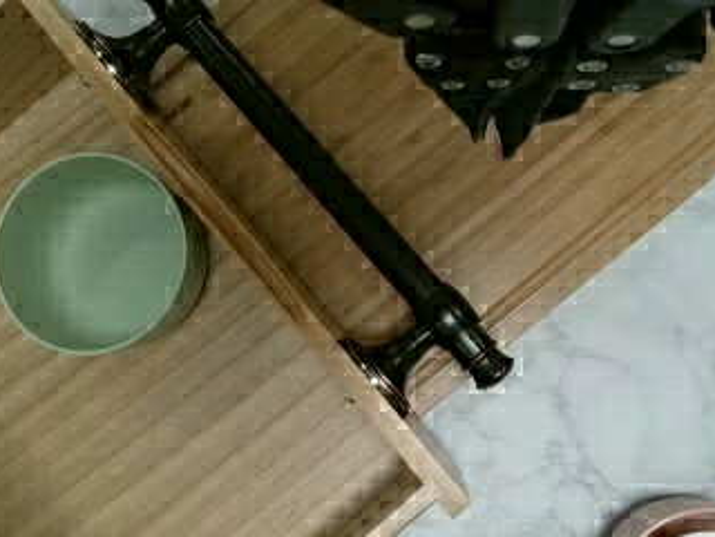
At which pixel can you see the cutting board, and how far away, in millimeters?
(595, 177), 438 millimeters

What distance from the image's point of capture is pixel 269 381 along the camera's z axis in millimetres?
428

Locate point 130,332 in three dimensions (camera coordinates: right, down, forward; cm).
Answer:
(-14.0, 3.9, 42.8)

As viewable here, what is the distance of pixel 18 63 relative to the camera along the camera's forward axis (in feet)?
1.384

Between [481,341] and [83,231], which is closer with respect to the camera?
[481,341]

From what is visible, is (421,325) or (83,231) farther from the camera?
(83,231)

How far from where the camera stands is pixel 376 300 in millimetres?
439

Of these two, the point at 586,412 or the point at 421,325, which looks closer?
the point at 421,325

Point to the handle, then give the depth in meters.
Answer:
(327,186), 0.377 meters

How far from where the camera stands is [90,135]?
45.1 cm

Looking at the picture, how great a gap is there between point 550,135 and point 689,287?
13.2cm

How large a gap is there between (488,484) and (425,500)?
0.130 metres

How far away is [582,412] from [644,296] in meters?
0.085

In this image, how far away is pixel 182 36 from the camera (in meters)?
0.392

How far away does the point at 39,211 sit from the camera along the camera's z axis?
0.410 m

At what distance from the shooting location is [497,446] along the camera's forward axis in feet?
1.455

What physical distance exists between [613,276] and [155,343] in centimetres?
29.6

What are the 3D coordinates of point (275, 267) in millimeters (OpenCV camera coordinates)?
(-43, -1, 361)

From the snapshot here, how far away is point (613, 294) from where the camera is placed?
0.447 metres
